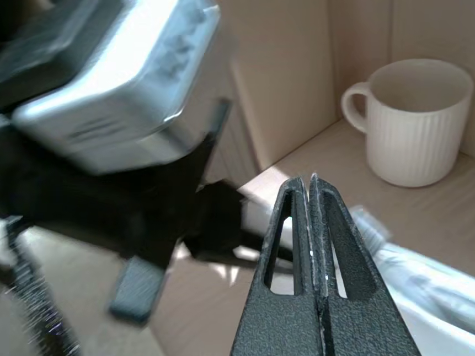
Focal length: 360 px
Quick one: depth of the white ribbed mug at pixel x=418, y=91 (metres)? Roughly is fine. 0.35 m
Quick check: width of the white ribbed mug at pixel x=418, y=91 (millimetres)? 104 mm
